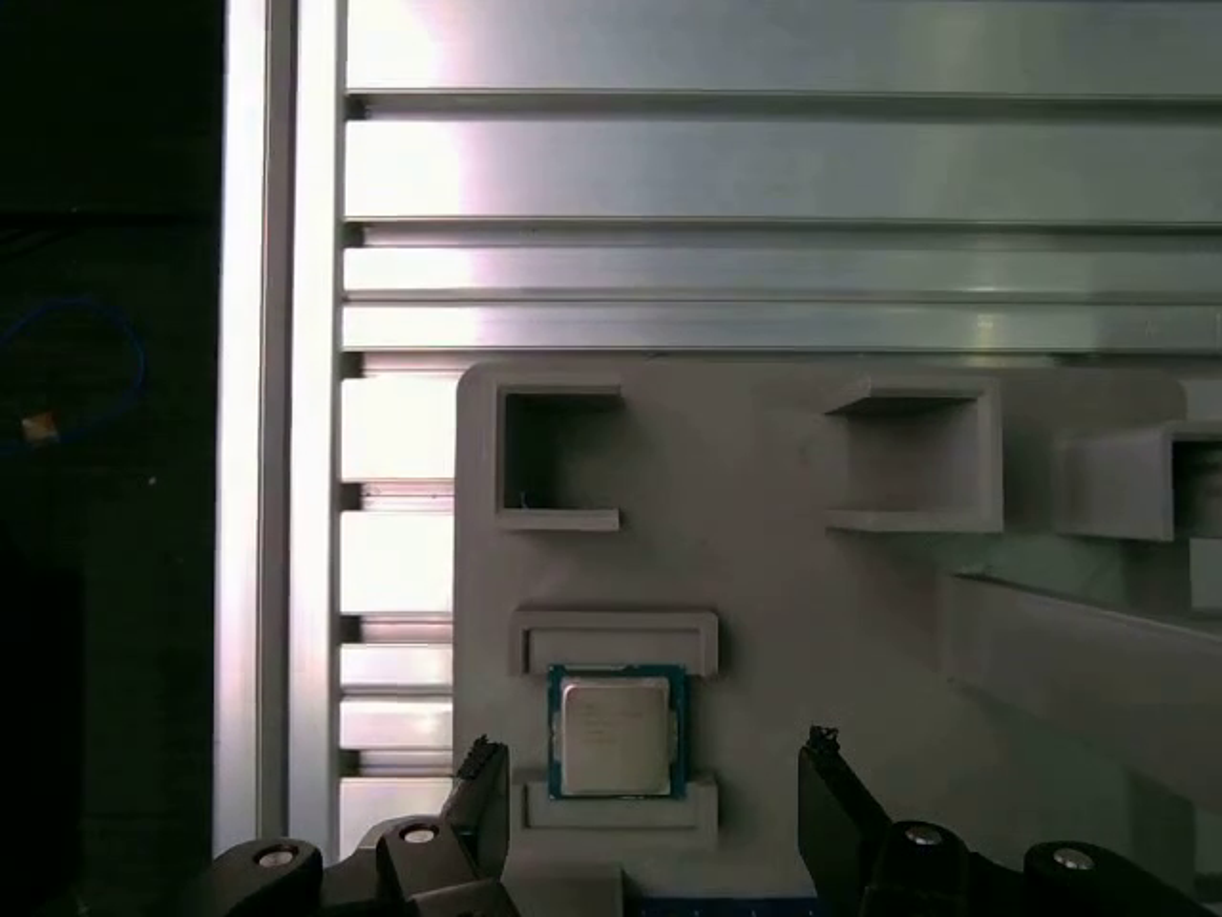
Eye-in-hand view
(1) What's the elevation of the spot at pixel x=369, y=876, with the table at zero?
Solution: It's 120mm up.
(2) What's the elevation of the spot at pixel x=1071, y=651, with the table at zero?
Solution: It's 61mm up.
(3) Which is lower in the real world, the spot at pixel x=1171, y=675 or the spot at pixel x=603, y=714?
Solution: It's the spot at pixel x=603, y=714.
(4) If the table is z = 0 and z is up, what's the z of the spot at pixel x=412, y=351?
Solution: It's 0mm up.
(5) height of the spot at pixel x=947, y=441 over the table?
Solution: It's 25mm up.
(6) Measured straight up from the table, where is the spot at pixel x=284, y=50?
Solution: It's 0mm up.
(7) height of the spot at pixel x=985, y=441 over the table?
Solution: It's 42mm up.
